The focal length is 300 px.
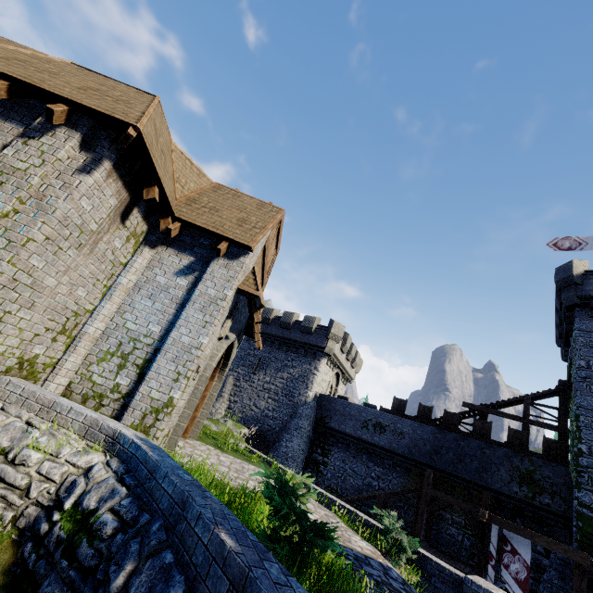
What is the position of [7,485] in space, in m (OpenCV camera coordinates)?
(-4.45, 2.92, 4.57)

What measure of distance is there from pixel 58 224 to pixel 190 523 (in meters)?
5.82

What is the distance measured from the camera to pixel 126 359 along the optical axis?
7.71 m

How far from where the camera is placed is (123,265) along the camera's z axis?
8297 millimetres

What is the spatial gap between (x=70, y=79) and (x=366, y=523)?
16.1 metres

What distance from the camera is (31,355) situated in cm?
643

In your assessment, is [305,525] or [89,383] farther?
[89,383]

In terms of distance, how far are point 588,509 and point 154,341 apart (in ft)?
72.8

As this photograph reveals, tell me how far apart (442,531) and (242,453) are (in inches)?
608

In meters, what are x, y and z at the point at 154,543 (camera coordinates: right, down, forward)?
(-1.63, 2.83, 3.39)

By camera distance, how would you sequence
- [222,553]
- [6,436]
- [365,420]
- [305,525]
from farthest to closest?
[365,420], [6,436], [305,525], [222,553]

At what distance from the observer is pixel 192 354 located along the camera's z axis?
25.5 feet

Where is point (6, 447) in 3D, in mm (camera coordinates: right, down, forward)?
(-4807, 2499, 4922)

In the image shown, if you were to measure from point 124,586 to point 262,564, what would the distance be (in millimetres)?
1611

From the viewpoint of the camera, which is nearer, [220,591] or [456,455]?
[220,591]

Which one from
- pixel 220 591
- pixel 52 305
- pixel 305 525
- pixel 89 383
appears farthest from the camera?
pixel 89 383

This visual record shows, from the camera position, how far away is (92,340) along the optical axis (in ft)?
25.0

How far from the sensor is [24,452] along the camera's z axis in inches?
190

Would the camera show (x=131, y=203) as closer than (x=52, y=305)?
No

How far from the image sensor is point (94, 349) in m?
7.70

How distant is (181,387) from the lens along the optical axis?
7.45 metres

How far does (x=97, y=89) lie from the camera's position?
7531 millimetres

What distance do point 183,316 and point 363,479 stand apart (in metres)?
22.0
